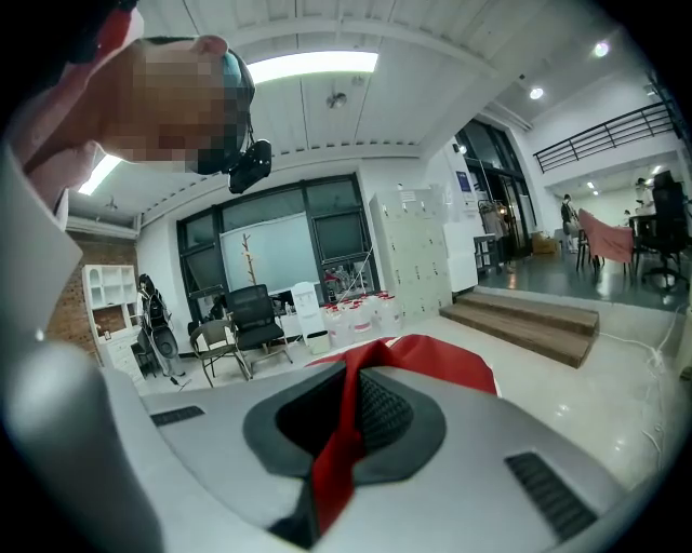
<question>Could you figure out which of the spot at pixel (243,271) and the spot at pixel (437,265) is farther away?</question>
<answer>the spot at pixel (243,271)</answer>
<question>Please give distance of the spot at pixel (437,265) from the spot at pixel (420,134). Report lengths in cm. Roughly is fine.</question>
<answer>222 cm</answer>
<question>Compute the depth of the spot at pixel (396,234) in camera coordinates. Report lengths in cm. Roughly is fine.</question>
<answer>202 cm</answer>
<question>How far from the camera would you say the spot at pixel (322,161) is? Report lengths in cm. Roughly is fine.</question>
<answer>220 cm</answer>
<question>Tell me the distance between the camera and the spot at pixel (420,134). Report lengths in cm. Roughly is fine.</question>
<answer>204 cm</answer>
